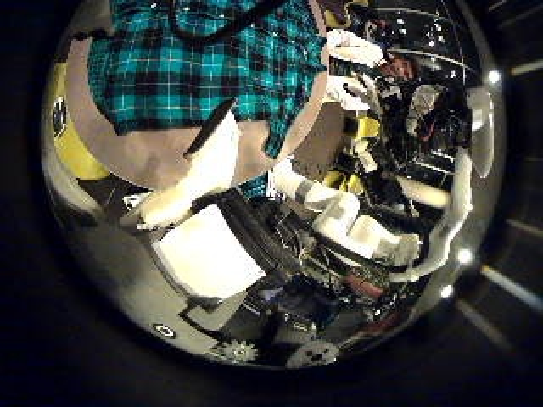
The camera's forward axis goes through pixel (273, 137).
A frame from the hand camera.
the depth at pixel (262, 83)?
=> 305 millimetres or so.
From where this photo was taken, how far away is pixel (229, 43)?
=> Estimated at 222 millimetres.
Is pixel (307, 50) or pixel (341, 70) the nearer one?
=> It's pixel (307, 50).
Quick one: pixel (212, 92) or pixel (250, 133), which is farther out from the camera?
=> Pixel (250, 133).
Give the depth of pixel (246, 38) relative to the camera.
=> About 245 millimetres.
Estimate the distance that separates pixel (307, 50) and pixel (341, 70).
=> Around 593 millimetres, point to point.
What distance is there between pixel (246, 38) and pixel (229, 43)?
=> Looks like 49 millimetres.
